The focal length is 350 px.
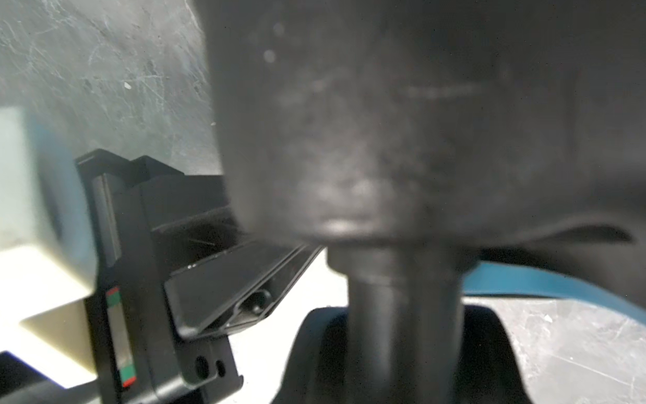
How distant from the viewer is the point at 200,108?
286 millimetres

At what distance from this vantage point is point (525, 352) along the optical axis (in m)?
0.26

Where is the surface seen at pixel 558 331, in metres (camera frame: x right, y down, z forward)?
(0.181, 0.094, 0.251)

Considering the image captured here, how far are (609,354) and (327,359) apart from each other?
29.1cm

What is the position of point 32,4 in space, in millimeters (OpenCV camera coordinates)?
(-214, -141, 302)

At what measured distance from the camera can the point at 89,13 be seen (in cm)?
29.4

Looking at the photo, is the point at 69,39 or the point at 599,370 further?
the point at 69,39

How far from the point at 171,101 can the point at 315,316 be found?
0.840 feet

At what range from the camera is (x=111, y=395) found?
0.427 ft

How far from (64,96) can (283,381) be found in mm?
320

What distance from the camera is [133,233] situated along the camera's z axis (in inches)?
5.62

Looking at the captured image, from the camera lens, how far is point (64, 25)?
0.983 ft

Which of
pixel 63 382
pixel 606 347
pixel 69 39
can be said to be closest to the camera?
pixel 63 382

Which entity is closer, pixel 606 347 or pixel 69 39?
pixel 606 347

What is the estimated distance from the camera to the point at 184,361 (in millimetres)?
131

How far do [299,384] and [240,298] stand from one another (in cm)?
7.7

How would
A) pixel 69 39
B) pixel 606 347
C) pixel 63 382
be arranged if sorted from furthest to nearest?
pixel 69 39, pixel 606 347, pixel 63 382

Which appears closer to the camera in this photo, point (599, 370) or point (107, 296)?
point (107, 296)

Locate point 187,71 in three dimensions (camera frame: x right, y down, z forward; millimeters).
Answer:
(-99, -94, 284)

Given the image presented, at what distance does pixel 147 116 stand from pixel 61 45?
0.266 ft

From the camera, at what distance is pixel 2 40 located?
312 millimetres

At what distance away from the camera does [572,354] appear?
252mm
